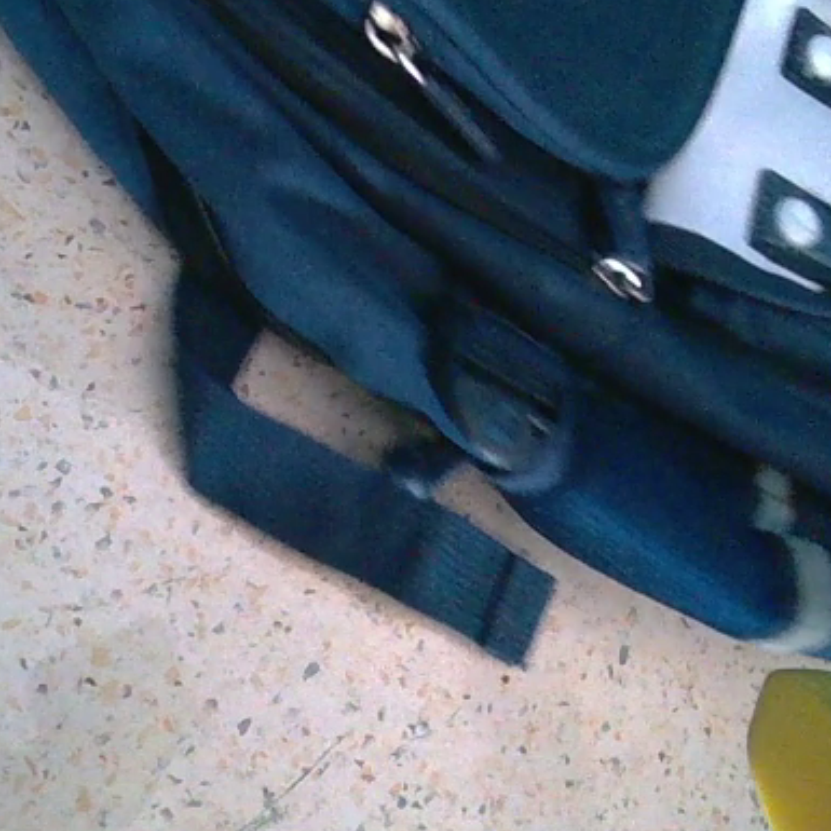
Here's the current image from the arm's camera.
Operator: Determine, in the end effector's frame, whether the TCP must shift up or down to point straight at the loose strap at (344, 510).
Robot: It's down in the gripper's frame.
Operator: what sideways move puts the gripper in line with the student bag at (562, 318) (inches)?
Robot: Best guess: 2.1 inches to the right.
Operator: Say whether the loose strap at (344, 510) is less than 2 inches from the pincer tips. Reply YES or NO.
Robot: NO
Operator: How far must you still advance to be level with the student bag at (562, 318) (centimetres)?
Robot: Roughly 11.7 centimetres.
